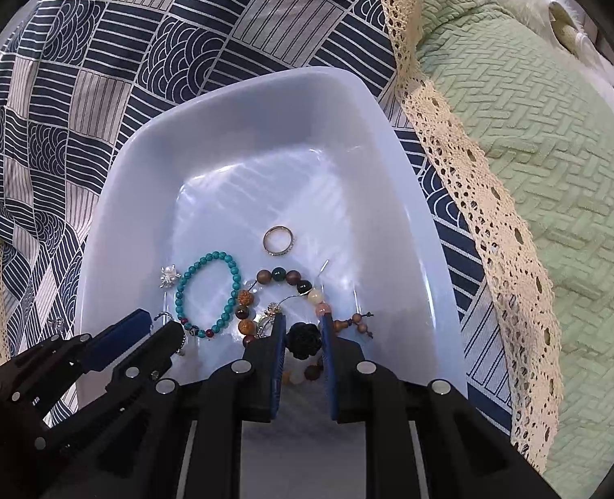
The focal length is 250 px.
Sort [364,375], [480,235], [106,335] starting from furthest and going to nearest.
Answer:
1. [480,235]
2. [106,335]
3. [364,375]

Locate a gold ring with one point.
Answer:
[278, 239]

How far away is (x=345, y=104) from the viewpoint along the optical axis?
15.1cm

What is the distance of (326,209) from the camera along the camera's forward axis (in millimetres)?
184

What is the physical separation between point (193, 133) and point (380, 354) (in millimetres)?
222

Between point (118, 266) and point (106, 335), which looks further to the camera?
point (118, 266)

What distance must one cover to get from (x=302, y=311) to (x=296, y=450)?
95 mm

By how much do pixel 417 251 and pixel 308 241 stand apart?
0.09 metres

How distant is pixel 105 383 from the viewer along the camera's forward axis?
99mm

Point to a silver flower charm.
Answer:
[167, 276]

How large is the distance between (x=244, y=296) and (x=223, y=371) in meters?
0.09

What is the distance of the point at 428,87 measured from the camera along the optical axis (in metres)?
0.16

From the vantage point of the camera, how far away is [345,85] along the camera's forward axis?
0.476ft

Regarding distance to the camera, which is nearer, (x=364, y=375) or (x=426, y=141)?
(x=364, y=375)

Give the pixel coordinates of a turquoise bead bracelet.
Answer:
(204,262)

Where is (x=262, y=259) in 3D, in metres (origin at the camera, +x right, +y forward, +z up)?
(-0.032, 0.176, -0.007)

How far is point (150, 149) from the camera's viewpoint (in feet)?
0.58

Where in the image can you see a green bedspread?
(545,188)

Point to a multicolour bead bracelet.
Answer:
(285, 276)

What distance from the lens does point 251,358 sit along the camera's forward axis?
3.33 inches

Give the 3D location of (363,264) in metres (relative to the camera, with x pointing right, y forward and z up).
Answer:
(0.036, 0.158, -0.010)

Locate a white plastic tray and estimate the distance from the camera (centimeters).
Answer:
[367,119], 12.7 centimeters

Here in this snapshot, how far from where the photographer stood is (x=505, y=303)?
104mm
